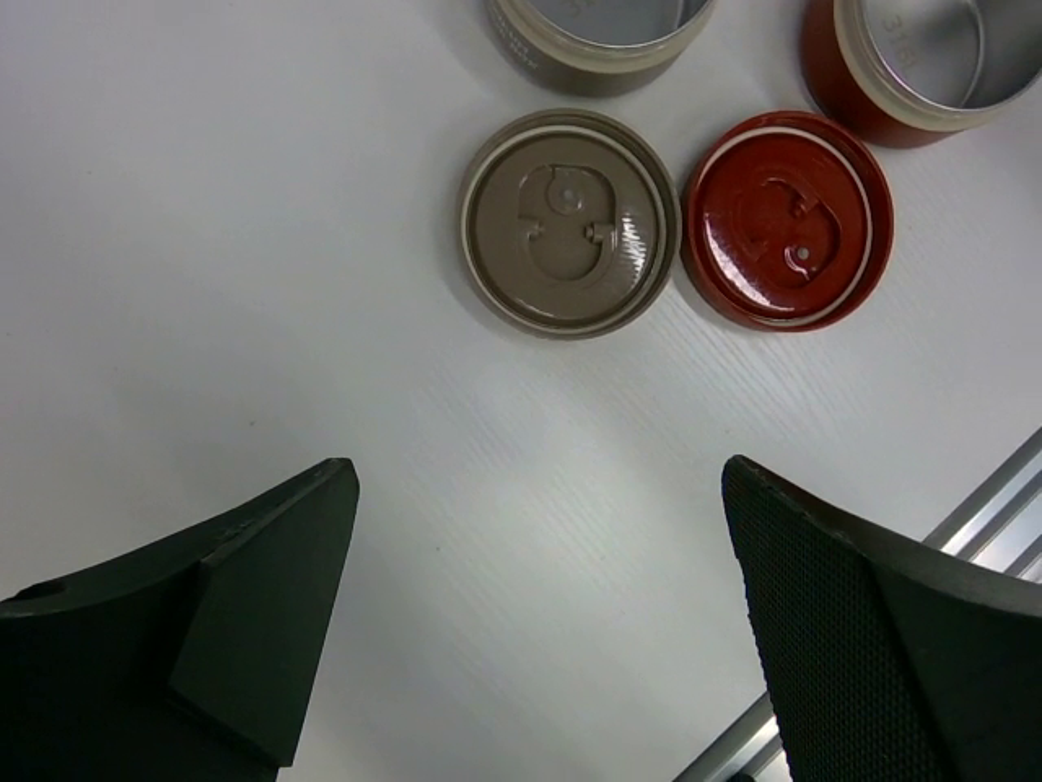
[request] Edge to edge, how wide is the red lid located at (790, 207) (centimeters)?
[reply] 11.5
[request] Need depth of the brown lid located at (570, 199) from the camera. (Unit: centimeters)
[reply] 33.1
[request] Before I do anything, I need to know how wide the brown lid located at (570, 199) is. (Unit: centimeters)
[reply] 11.2
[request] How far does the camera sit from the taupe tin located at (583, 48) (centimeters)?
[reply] 29.1
